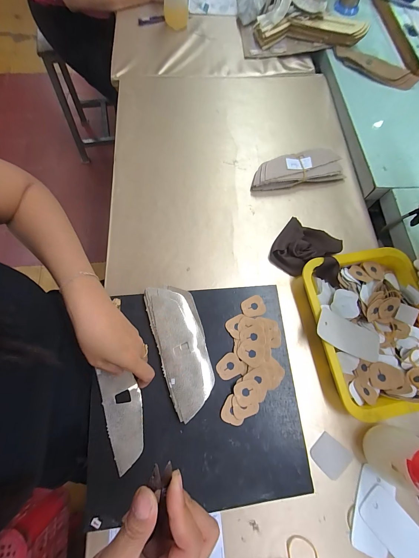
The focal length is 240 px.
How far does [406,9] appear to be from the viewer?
672 mm

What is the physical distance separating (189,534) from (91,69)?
127.1cm

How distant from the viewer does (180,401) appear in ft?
1.122

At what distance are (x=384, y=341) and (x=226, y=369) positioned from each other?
25.6 centimetres

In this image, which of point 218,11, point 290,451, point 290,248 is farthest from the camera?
point 218,11

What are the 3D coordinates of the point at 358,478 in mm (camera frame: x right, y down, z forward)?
(219, 293, 358)

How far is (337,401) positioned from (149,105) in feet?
2.415

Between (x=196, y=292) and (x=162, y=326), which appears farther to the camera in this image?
(x=196, y=292)

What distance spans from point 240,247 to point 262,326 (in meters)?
0.163

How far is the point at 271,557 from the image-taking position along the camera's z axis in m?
0.323

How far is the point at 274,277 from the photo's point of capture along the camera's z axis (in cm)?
45.1

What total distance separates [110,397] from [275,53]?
88.2 cm

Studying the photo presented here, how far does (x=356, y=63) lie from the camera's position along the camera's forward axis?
599 millimetres

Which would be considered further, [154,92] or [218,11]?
[218,11]

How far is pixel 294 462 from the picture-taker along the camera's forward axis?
1.120ft

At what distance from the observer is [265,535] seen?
1.084ft

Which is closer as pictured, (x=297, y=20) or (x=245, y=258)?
(x=245, y=258)

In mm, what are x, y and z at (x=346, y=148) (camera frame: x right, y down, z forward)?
(306, -291, 543)

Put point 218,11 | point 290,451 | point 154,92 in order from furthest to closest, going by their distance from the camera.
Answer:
1. point 218,11
2. point 154,92
3. point 290,451

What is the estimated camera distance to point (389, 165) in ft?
1.676

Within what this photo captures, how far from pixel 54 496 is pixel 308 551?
0.597m

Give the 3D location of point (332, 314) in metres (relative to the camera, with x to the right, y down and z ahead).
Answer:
(0.200, 0.058, 0.396)

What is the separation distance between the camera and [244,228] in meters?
0.485
